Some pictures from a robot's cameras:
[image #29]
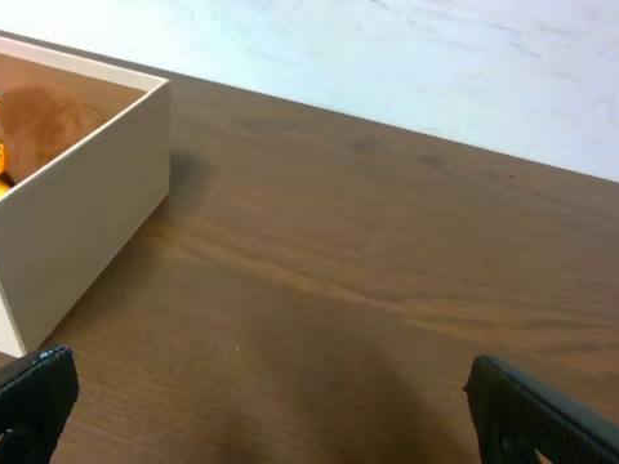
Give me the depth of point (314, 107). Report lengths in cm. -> 58.0
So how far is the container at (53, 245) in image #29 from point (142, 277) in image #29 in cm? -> 7.5
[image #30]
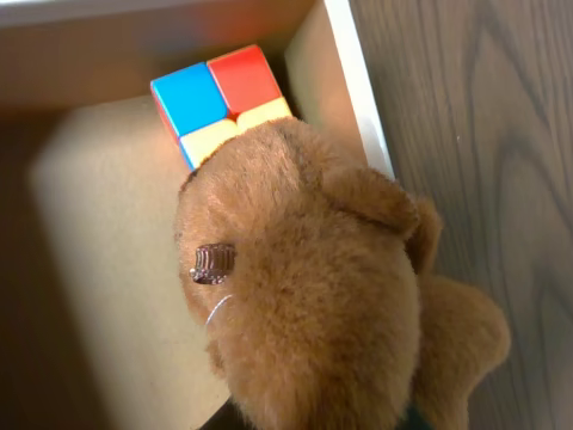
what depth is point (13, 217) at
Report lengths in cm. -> 19.4
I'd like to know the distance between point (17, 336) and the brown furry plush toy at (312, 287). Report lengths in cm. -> 18.9
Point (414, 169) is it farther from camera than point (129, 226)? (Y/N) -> Y.
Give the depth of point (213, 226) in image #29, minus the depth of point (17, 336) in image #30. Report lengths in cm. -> 14.6
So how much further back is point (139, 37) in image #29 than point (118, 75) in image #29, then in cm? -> 25.2
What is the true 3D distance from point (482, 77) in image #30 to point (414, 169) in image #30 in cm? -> 8.7
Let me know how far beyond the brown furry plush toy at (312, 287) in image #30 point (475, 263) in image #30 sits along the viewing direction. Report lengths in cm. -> 19.1
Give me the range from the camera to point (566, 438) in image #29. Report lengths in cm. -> 7.0
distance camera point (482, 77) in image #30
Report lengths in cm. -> 26.1
